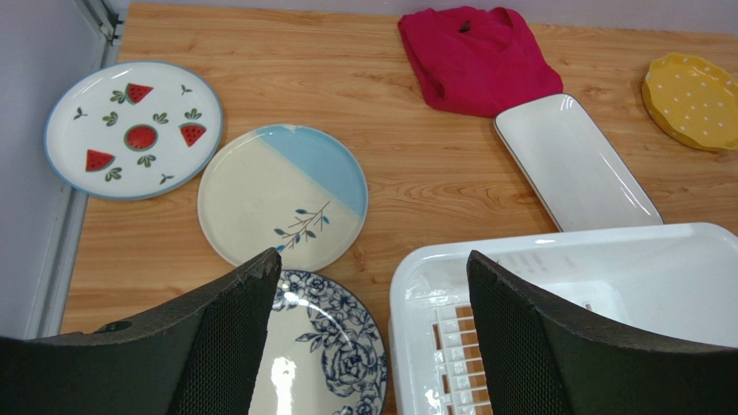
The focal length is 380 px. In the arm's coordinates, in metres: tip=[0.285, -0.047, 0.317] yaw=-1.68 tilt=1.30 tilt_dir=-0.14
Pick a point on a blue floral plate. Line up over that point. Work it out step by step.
Blue floral plate: at (316, 346)
Spot straight below the gripper: (341, 335)
Error right in the picture ≈ -0.026 m
Error up in the picture ≈ -0.012 m
Picture right, in the arm's axes = (cos(yaw), sin(yaw)) = (cos(-1.68), sin(-1.68)) = (-0.109, -0.994)
Picture up, in the arm's axes = (-sin(yaw), cos(yaw)) = (0.994, -0.109)
Move = error right × picture right + error up × picture up = -0.026 × (-0.109, -0.994) + (-0.012) × (0.994, -0.109) = (-0.009, 0.027) m
Goal = tip + move = (0.285, -0.047) + (-0.009, 0.027) = (0.276, -0.020) m
Distance to move = √((-0.009)² + 0.027²) = 0.028 m
Already lined up (within 0.02 m)? 0.028 ≥ 0.02, so no
